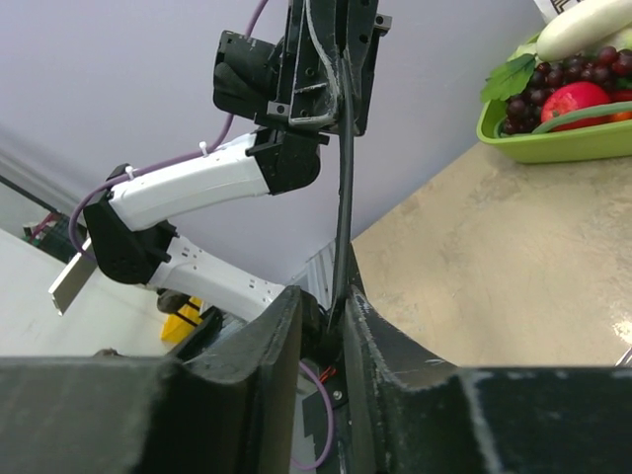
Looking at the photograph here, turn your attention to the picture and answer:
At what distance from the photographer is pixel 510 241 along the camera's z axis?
0.568m

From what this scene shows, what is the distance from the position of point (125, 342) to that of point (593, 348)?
2.780 metres

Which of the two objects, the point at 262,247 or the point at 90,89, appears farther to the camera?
the point at 262,247

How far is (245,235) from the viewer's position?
34.27 inches

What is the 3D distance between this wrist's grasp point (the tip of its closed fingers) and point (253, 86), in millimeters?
269

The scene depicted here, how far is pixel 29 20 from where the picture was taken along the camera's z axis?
0.590 metres

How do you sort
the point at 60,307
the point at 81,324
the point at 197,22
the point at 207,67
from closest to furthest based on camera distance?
the point at 197,22 < the point at 207,67 < the point at 60,307 < the point at 81,324

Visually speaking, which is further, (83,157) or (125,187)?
(83,157)

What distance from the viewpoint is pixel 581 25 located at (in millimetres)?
513

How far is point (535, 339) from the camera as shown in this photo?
18.13 inches

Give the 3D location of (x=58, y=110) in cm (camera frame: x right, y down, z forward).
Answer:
(-46.0, -23.1, 66.5)

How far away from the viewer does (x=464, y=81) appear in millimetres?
708

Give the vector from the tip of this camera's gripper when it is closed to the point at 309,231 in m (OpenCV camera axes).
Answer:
(-0.031, -0.044, 0.733)

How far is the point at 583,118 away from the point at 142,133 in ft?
2.261

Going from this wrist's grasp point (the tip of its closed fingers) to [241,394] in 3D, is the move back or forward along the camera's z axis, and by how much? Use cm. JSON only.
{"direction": "back", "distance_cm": 10.3}

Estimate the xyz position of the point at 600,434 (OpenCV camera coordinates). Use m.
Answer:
(0.022, 0.015, 0.030)

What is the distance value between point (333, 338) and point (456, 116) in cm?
47.9

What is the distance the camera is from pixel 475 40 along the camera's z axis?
2.199 ft

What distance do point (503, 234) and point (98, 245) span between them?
1.817 ft

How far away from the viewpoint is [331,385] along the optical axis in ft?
2.066

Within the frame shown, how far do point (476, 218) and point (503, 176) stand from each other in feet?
0.297

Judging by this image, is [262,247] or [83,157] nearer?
[83,157]

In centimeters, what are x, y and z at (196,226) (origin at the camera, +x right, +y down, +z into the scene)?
(-27.6, -3.6, 83.9)

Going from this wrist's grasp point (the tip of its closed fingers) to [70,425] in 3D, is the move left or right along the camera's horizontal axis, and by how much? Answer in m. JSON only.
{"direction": "left", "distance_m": 0.019}

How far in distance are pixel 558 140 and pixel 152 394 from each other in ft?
2.006

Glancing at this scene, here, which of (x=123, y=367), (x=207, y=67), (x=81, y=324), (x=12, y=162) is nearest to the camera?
(x=123, y=367)

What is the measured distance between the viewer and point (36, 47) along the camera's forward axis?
0.611 meters
